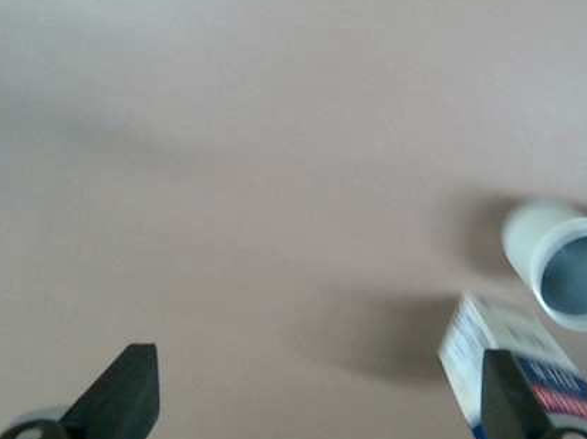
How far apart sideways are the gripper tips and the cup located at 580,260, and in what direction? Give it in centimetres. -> 22.0 to the right
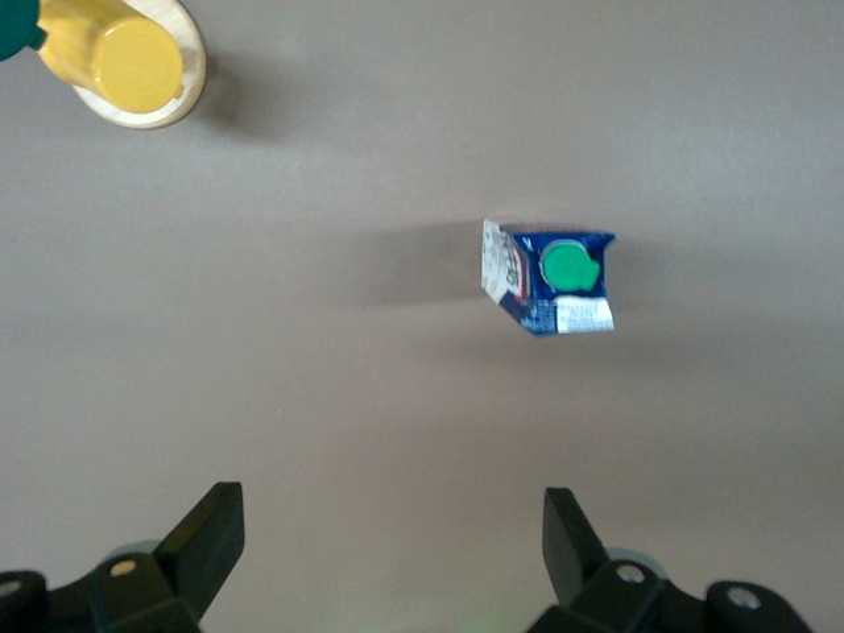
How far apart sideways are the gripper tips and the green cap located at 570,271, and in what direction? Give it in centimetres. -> 10.8 to the right
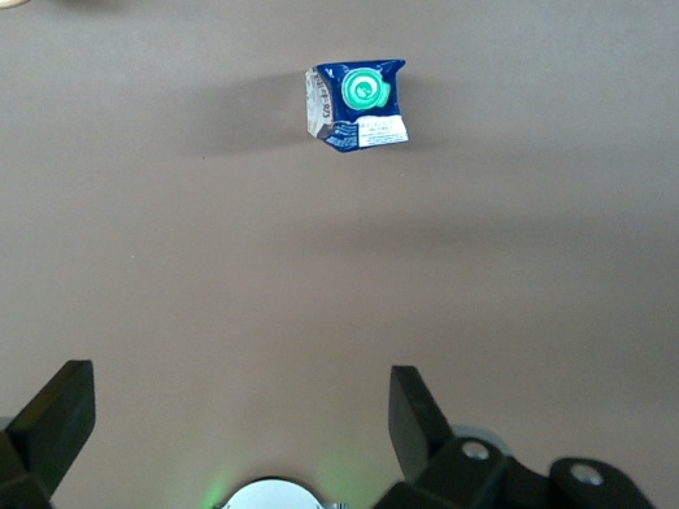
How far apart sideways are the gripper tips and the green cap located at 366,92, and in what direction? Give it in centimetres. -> 8.3 to the right
